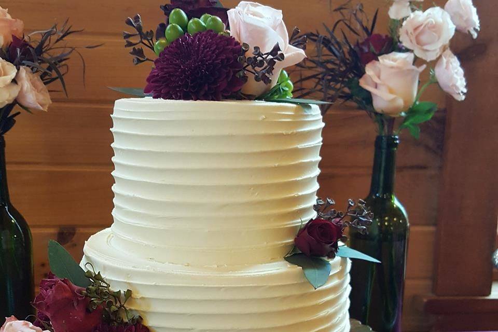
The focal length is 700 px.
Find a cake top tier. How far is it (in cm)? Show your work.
Location: (212, 179)
Edges: (113, 189), (318, 170)
Size in pixels = sqrt((318 - 113)^2 + (189 - 170)^2) = 206 px
True size: about 15.2 cm
Distance from the camera = focal length * true size / size in pixels = 700 * 15.2 / 206 = 51.7 cm
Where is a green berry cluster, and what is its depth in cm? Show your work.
Location: (188, 27)
Edges: (155, 42), (220, 18)
Size in pixels = sqrt((220 - 155)^2 + (42 - 18)^2) = 69 px
True size: about 5.4 cm
Distance from the camera = focal length * true size / size in pixels = 700 * 5.4 / 69 = 54.8 cm
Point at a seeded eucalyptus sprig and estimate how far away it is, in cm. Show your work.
Location: (109, 300)
Edges: (84, 274), (132, 324)
Size in pixels = sqrt((132 - 84)^2 + (324 - 274)^2) = 69 px
True size: about 4.9 cm
Distance from the camera = focal length * true size / size in pixels = 700 * 4.9 / 69 = 49.7 cm
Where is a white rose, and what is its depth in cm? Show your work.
Location: (392, 82)
Edges: (384, 113), (400, 53)
Size in pixels = sqrt((400 - 384)^2 + (113 - 53)^2) = 62 px
True size: about 6.1 cm
Distance from the camera = focal length * true size / size in pixels = 700 * 6.1 / 62 = 68.9 cm
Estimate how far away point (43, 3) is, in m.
0.750
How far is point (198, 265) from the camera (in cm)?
51.3
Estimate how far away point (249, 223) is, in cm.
51.6
